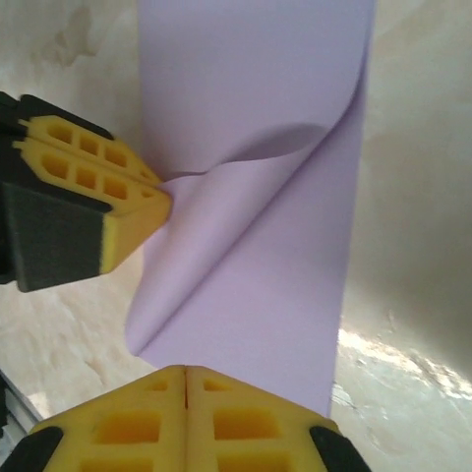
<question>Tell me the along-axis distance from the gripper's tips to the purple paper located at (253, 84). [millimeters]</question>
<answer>Approx. 73 millimeters.</answer>
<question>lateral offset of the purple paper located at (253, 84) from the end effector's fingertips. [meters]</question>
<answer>Approximately 0.024 meters to the right.</answer>
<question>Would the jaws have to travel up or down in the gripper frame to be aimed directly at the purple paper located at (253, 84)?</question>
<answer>Move the gripper up.</answer>
